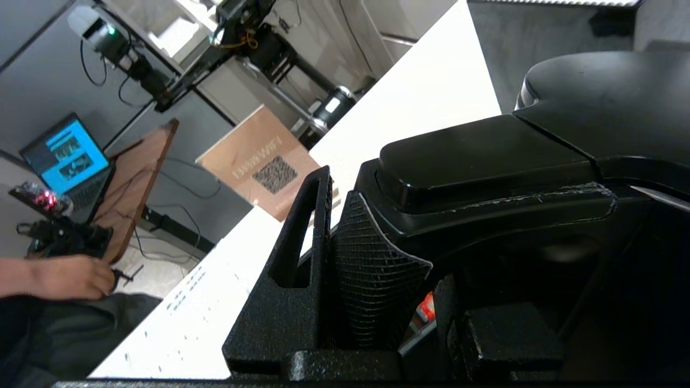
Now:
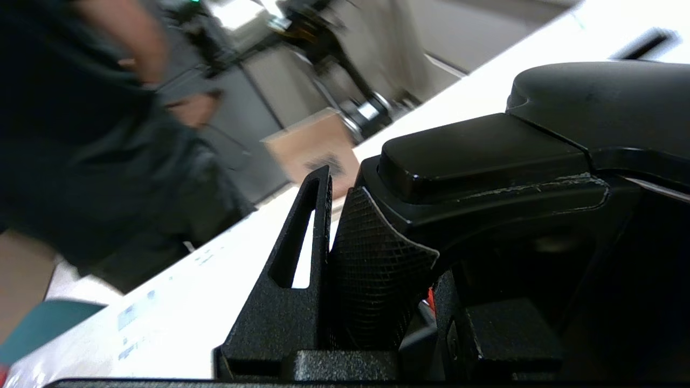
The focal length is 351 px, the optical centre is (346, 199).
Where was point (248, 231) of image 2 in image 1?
[215, 262]
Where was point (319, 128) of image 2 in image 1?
[257, 131]
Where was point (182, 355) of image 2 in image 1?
out of view
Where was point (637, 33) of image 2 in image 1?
out of view
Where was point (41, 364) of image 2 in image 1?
out of view
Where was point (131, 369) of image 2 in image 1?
out of view
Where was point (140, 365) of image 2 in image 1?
out of view
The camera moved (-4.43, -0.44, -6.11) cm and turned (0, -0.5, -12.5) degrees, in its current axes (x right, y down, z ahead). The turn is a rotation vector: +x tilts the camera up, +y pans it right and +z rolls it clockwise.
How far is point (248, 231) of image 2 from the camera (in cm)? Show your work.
Match in image 1: (215, 262)
Lens distortion: small
Corrected for the turn = (215, 262) rotated by (0, 0.5, 12.5) degrees = (208, 232)
Disparity in x = 208 - 248 = -40 px
Pixels from centre = 208 - 346 = -138 px
Depth = (focal length * move right - pixels from centre * move ahead) / disparity = (351 * (-4.43) - (-138) * (-6.11)) / (-40) = (-1554.93 - 843.18) / (-40) = -2398.11 / (-40) = 60.0 cm
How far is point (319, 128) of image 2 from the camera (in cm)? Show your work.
Match in image 1: (257, 131)
Lens distortion: small
Corrected for the turn = (257, 131) rotated by (0, 0.5, 12.5) degrees = (277, 114)
Disparity in x = 277 - 319 = -42 px
Pixels from centre = 277 - 346 = -69 px
Depth = (focal length * move right - pixels from centre * move ahead) / disparity = (351 * (-4.43) - (-69) * (-6.11)) / (-42) = (-1554.93 - 421.59) / (-42) = -1976.52 / (-42) = 47.1 cm
